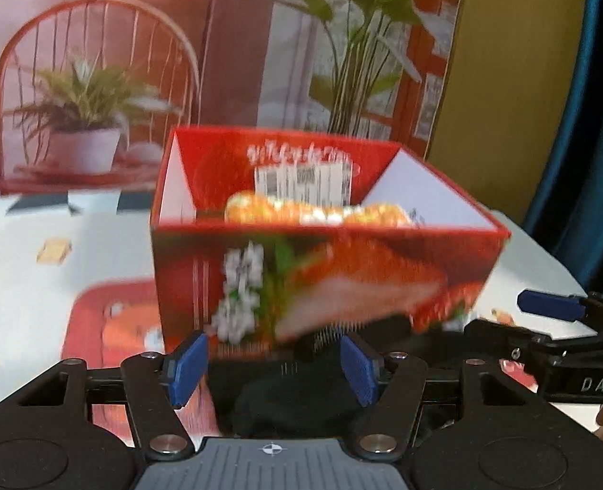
Which of these is closer to the viewer: pixel <420, 116> or pixel <173, 70>? Answer: pixel <173, 70>
Work out how far pixel <7, 266> is from the camera's viewpoint. Answer: around 0.315 metres
Report the depth difference of pixel <113, 158> with respect to pixel <248, 384>. Answer: around 0.369 metres
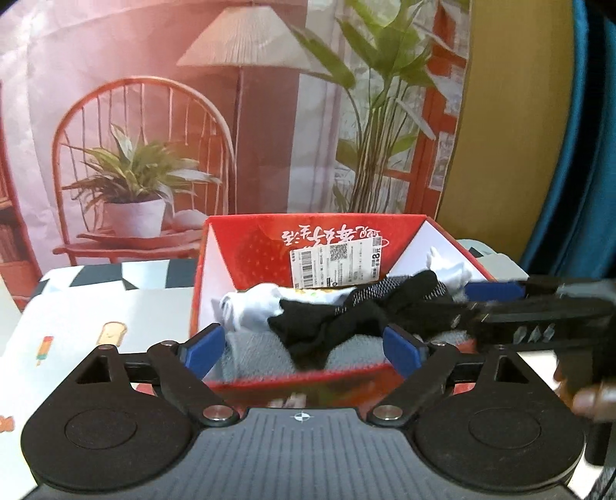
Which of these is closer to the viewer: pixel <286, 76> or pixel <271, 348>? Answer: pixel <271, 348>
Work out how far pixel <112, 110> is from the camera's viewpoint. Answer: around 0.402 metres
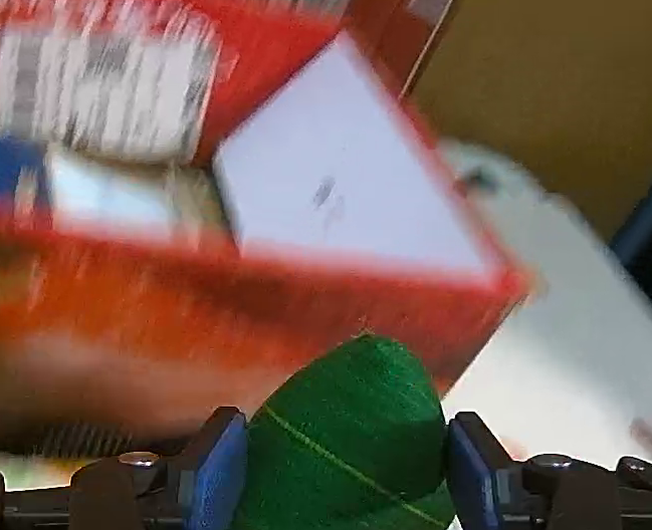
Which of these is closer to the viewer: pixel <367, 23> or pixel <114, 57>? Answer: pixel <114, 57>
Work out how far pixel <87, 458> is from the camera's viewpoint. Answer: around 0.273 metres
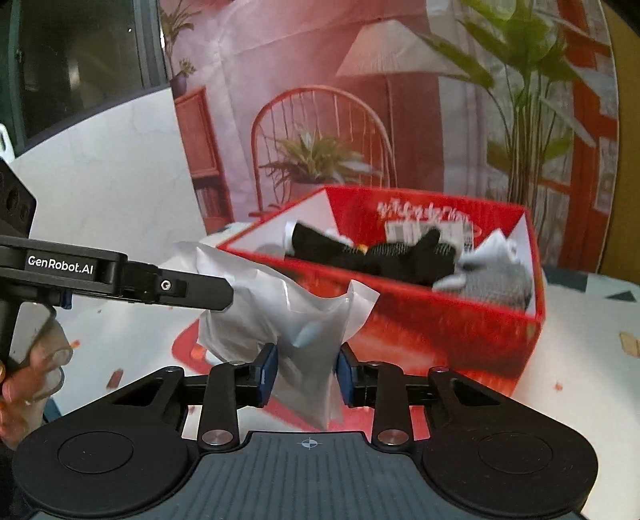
Which of these is closer to the viewer: pixel <404, 398> or pixel <160, 145>? Answer: pixel <404, 398>
Work out how far pixel <223, 158> is from the camera's viewpoint. Answer: around 0.874 metres
